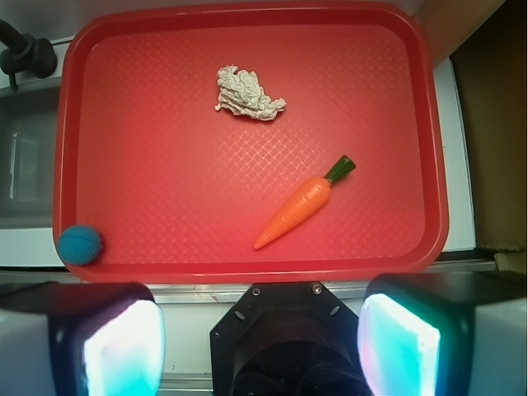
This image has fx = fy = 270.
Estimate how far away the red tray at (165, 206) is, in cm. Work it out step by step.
Actual size ~ 41.1 cm
Edge pixels: (56, 150), (440, 136)
Size in the image = sqrt((440 - 56)**2 + (150 - 136)**2) = 384 px
Depth = focal length * actual size / size in the image = 270 * 41.1 / 384 = 28.9 cm
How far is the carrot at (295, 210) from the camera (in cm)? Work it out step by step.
Actual size ~ 12.9 cm
Edge pixels: (254, 246), (351, 161)
Size in the image = sqrt((351 - 254)**2 + (246 - 161)**2) = 129 px
Depth = focal length * actual size / size in the image = 270 * 12.9 / 129 = 27.0 cm
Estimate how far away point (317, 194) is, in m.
0.27
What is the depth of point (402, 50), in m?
0.29
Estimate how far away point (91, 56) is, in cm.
30.1
